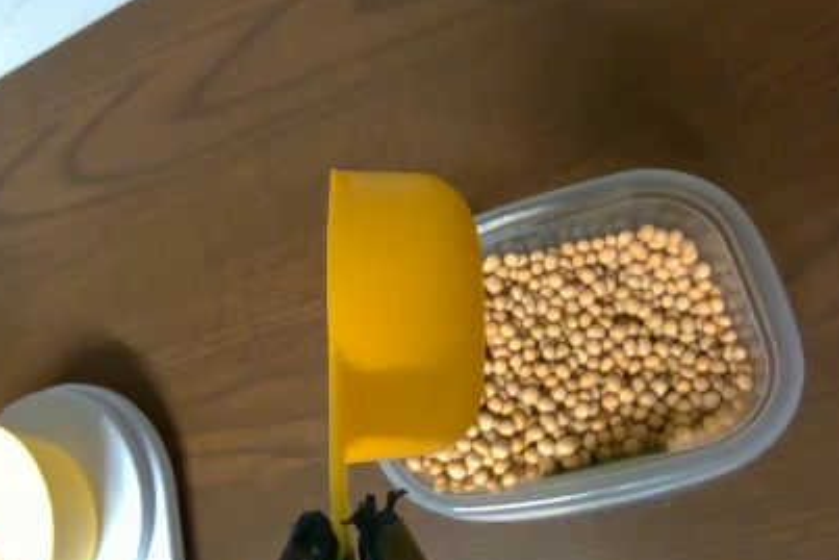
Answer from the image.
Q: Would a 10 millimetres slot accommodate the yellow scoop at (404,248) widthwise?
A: No.
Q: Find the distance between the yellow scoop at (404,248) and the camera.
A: 110 millimetres.
